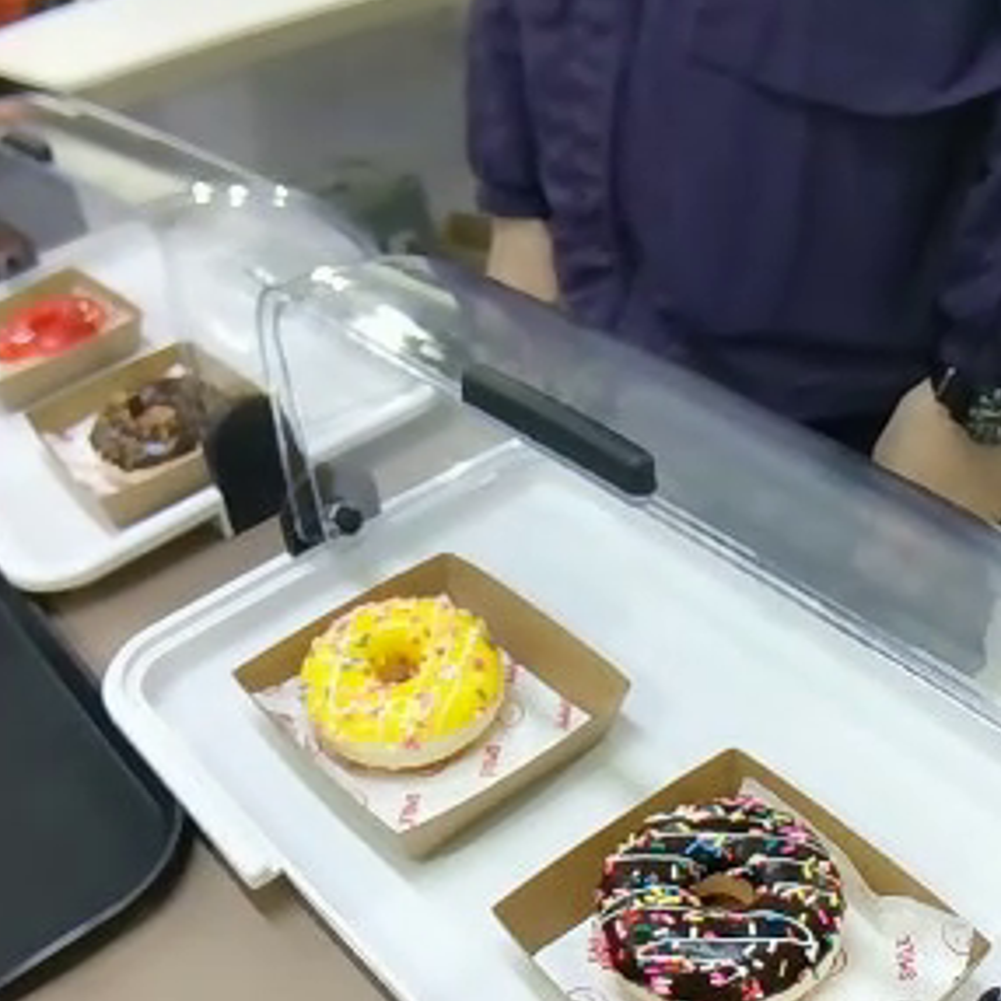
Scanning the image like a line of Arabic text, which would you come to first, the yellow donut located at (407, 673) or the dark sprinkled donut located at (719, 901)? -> the dark sprinkled donut
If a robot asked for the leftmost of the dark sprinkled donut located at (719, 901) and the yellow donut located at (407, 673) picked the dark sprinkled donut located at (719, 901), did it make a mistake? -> yes
